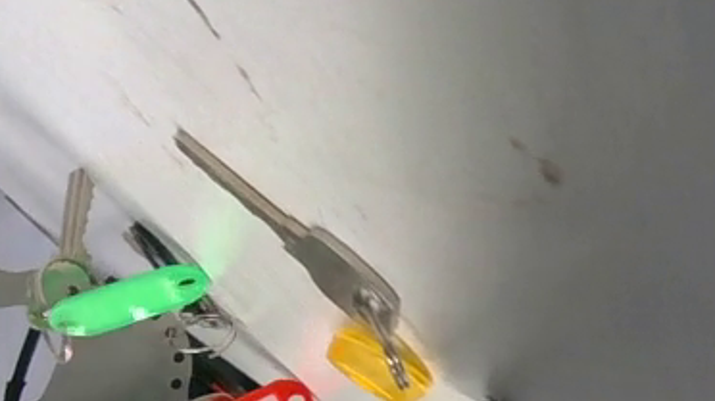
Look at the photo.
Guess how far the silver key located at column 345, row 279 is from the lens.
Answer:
14.2 cm
